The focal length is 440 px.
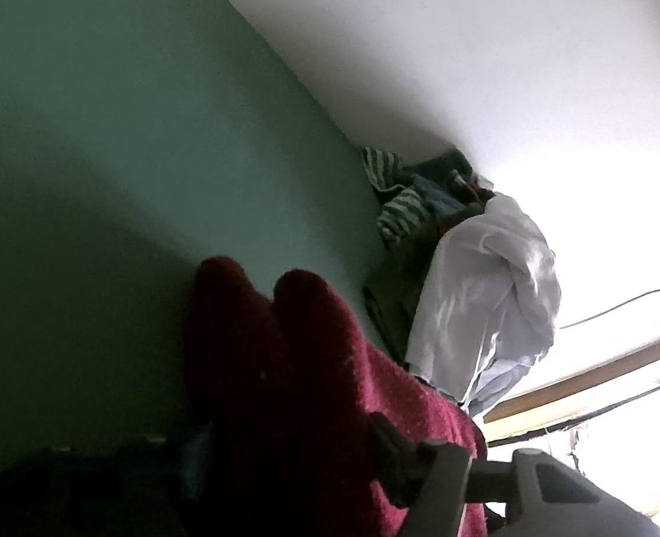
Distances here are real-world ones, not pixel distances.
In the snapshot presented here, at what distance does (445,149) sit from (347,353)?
544 millimetres

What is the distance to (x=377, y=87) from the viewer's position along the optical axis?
519mm

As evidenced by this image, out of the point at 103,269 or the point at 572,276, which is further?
the point at 572,276

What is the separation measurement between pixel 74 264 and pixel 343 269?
0.246 meters

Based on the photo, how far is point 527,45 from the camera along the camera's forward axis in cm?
47.3

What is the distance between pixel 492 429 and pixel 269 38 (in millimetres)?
1511

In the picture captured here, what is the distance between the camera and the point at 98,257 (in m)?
0.134

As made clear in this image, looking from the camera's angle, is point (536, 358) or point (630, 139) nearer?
point (536, 358)

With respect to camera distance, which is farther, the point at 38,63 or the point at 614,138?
the point at 614,138

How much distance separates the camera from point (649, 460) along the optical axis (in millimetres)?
1557

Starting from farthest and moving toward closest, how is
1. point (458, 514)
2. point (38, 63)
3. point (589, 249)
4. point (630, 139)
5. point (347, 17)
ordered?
point (589, 249), point (630, 139), point (347, 17), point (38, 63), point (458, 514)

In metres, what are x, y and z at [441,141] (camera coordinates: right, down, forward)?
(0.163, -0.186, 0.597)

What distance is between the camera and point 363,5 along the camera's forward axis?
428 mm

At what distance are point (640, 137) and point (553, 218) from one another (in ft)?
0.791

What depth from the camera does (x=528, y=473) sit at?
0.260 feet

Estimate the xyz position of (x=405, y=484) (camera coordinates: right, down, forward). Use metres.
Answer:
(0.019, 0.052, 0.096)

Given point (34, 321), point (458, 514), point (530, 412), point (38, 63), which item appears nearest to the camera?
point (458, 514)

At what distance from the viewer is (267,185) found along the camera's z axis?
28.5 centimetres

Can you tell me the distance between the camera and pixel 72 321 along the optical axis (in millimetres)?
115

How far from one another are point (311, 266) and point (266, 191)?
0.059 metres

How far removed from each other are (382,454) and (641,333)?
1450mm

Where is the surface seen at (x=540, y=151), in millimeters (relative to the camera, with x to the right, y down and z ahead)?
(336, -192, 616)

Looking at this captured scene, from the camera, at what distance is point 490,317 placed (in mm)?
428
